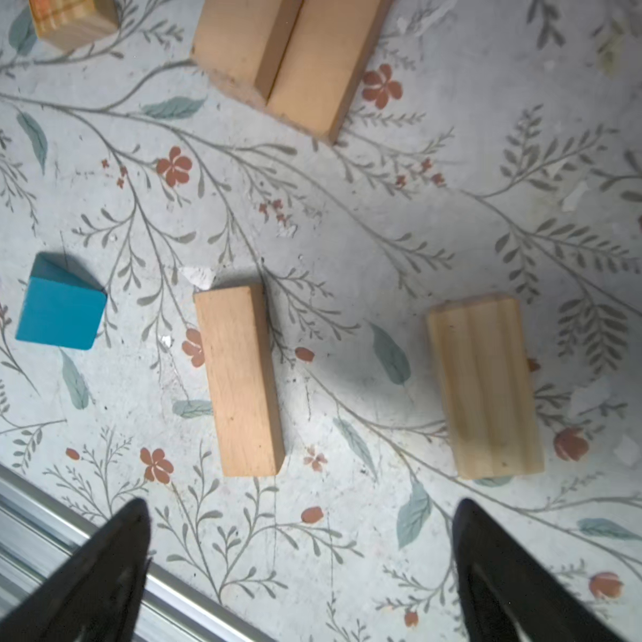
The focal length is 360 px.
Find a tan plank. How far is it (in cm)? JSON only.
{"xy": [230, 311], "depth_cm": 14.3}
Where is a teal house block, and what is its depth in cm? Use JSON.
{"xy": [62, 308], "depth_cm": 16.3}
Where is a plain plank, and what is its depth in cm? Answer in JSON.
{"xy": [337, 30], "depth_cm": 11.8}
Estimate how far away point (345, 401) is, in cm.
15.3
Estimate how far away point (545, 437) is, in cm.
13.8
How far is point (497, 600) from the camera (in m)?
0.08
